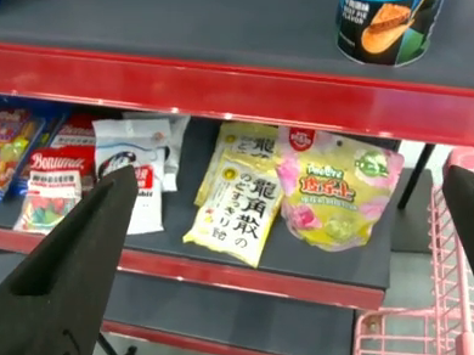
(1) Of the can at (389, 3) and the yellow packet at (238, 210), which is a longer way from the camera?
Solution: yellow packet
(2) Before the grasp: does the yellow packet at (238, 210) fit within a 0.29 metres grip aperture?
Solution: yes
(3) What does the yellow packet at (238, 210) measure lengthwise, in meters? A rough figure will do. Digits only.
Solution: 0.18
